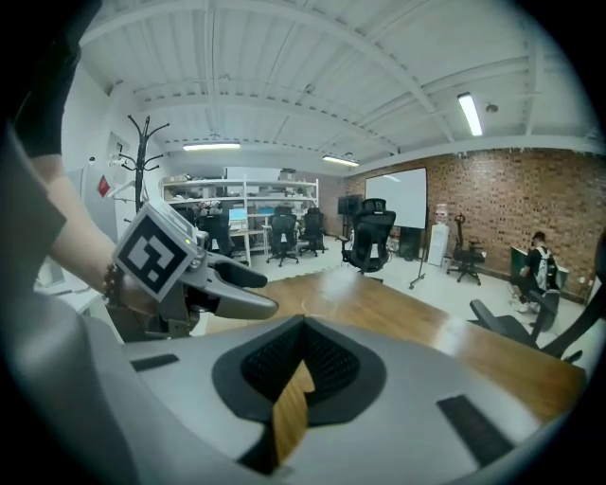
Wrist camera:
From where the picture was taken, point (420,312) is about 0.320 m away.
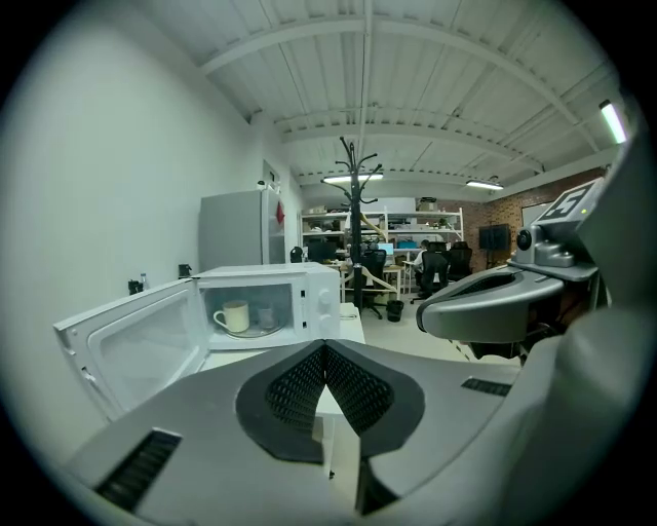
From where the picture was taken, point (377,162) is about 2.943 m away.
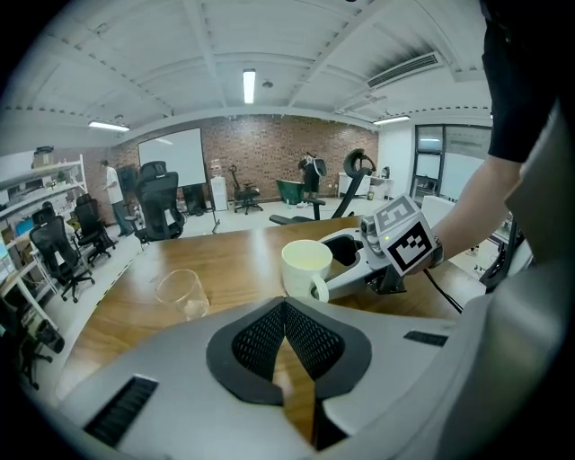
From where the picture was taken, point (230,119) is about 2.924 m away.
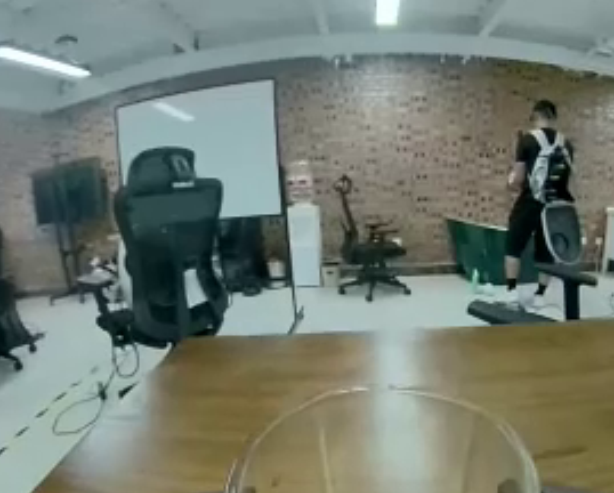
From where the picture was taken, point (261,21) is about 3.652 m away.
